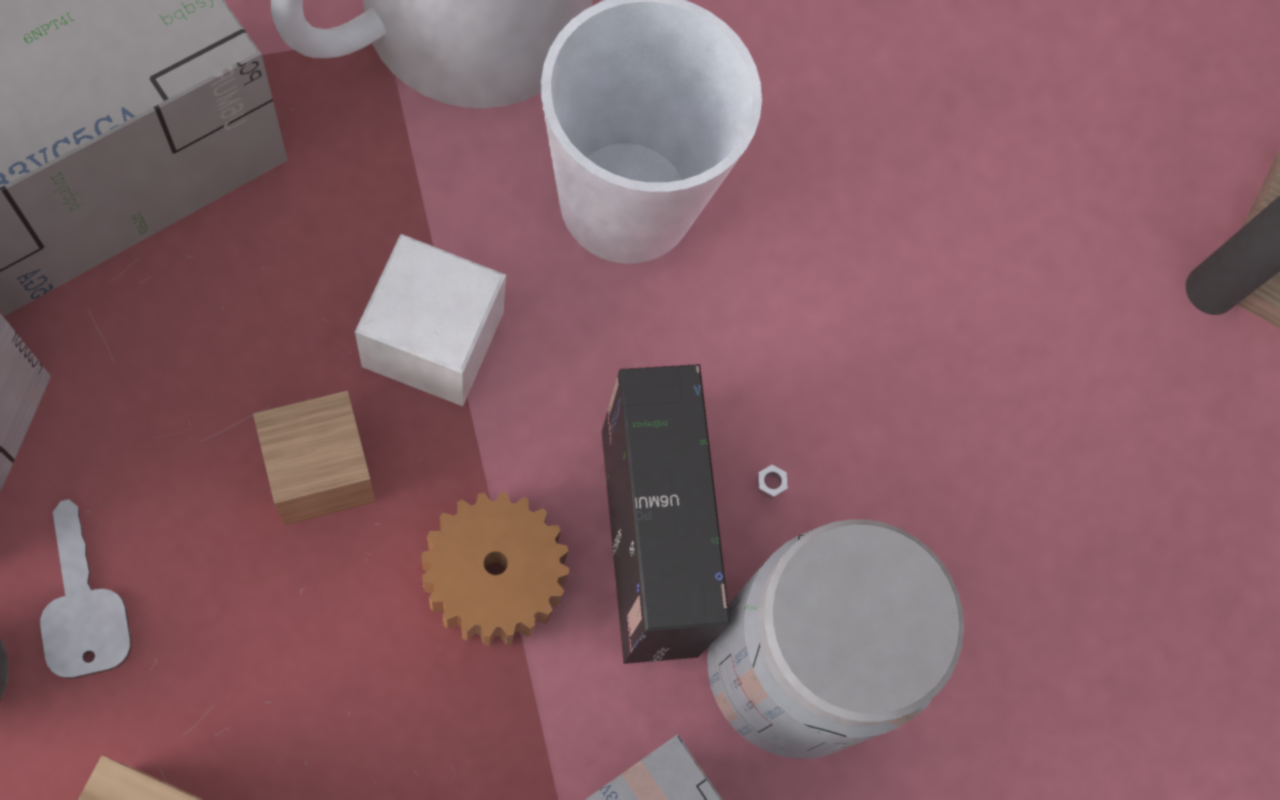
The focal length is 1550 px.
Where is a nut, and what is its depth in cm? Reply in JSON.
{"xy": [775, 473], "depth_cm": 52.9}
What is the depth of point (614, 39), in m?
0.505
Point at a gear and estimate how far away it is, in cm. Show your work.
Position in the image: (484, 546)
Edges: (426, 572), (563, 565)
Span in pixels = √((563 − 426)² + (572 − 565)²) = 137 px
Physical span ≈ 4.4 cm
Distance = focal length × physical span / span in pixels = 1550 × 4.4 / 137 = 49.8 cm
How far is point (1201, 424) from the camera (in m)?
0.556
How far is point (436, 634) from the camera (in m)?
0.504
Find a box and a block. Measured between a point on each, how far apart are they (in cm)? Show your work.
Box: pixel (663, 515), depth ≈ 45.4 cm
Block: pixel (431, 319), depth ≈ 49.8 cm
Difference in the image plane ≈ 9.5 cm
Depth difference = 49.8 − 45.4 = 4.4 cm
Total distance = √(difference in the image plane² + depth difference²) = √(9.5² + 4.4²) = 10.5 cm
